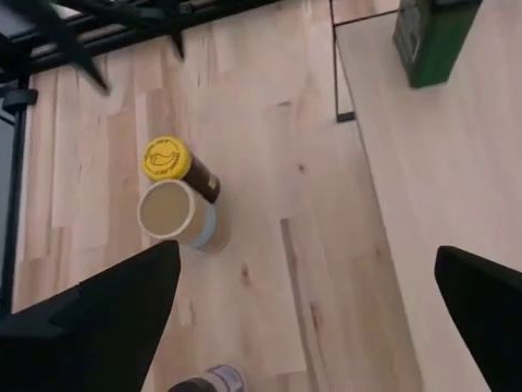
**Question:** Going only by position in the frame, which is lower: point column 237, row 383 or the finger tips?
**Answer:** In the frame, point column 237, row 383 appears lower than the finger tips.

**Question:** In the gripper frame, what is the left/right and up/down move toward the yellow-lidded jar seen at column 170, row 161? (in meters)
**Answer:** Go 0.115 m to the left and 0.031 m down.

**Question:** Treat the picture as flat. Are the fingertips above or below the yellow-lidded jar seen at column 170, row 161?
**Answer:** In the picture, the fingertips are below the yellow-lidded jar seen at column 170, row 161.

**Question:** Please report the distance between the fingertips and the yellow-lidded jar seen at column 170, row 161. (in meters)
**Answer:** Distance is 0.268 m.

